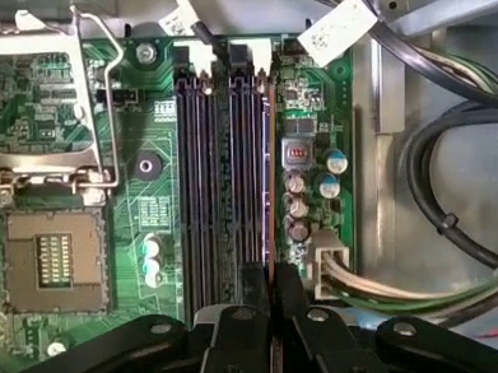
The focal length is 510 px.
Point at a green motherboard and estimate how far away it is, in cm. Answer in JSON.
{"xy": [161, 206], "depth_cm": 19.7}
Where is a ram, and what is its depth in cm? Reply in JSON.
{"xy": [270, 233], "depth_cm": 18.8}
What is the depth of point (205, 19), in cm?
20.0
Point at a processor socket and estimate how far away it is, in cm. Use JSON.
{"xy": [56, 256], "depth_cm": 19.8}
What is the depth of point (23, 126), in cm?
19.5
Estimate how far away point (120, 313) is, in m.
0.200
